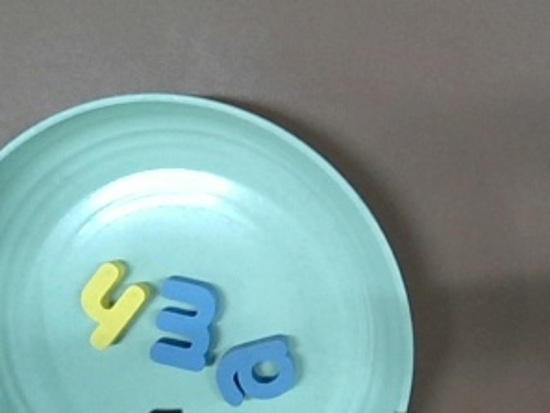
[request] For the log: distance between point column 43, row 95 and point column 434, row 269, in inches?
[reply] Close to 7.1 in.
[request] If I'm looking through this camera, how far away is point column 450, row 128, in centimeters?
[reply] Looks like 28.6 cm.
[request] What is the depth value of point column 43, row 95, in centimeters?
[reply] Close to 31.4 cm.
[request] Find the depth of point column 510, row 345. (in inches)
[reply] That's 11.5 in.
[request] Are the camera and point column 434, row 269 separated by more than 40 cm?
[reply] no
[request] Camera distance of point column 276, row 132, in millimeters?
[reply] Point column 276, row 132 sits about 268 mm away.
